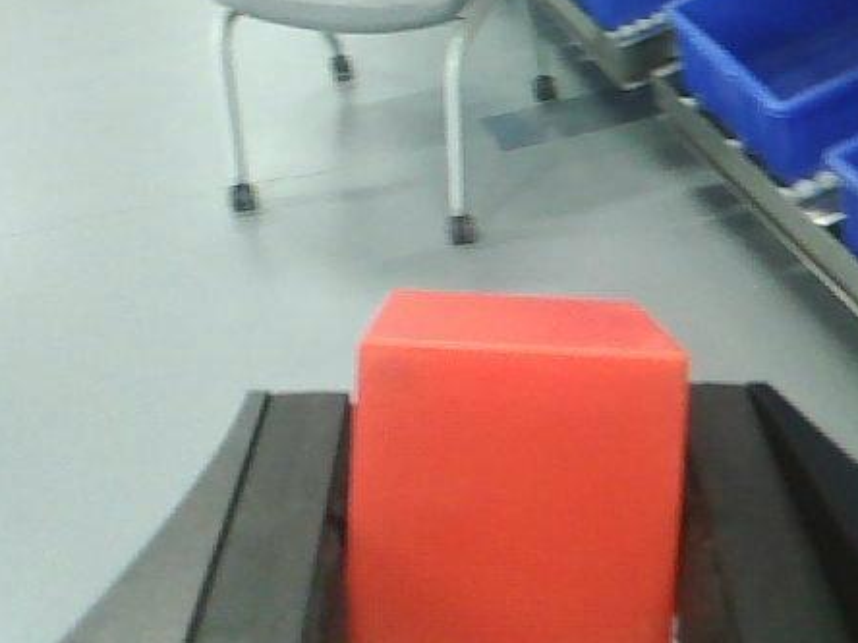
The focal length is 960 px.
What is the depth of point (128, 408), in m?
1.44
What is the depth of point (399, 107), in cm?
204.4
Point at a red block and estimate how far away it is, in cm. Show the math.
Location: (520, 419)
Opposite edges: (352, 475), (681, 488)
Apparent span = √((681 − 352)² + (488 − 475)²) = 329 px
Actual span ≈ 3.5 cm
Distance = focal length × actual span / apparent span = 960 × 3.5 / 329 = 10.2 cm
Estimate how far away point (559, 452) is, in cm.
10.1
